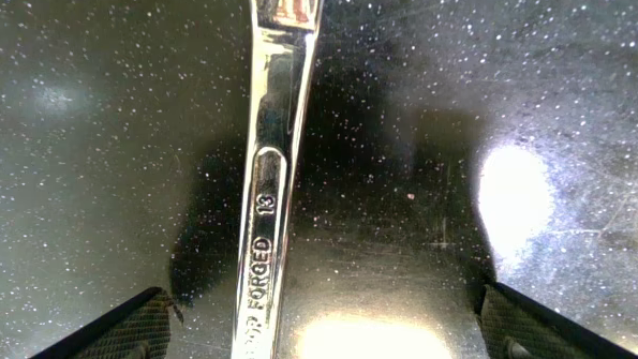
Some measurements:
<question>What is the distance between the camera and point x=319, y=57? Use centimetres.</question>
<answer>It's roughly 7.6 cm from the lens.</answer>
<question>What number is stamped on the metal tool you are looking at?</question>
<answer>The number 13.</answer>
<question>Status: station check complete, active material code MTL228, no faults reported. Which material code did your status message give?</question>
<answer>The status message gave the material code MTL228.</answer>
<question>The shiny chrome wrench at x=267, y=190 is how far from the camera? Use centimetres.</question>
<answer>8.6 cm.</answer>
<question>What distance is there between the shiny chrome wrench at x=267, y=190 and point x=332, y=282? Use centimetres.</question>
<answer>3.2 cm</answer>
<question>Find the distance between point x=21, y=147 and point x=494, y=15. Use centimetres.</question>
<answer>roughly 11.4 cm</answer>
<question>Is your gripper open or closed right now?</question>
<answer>It is open.</answer>
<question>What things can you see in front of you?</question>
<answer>I can see a shiny metal wrench on a dark speckled surface, with the dark tips of my gripper at the bottom edge.</answer>
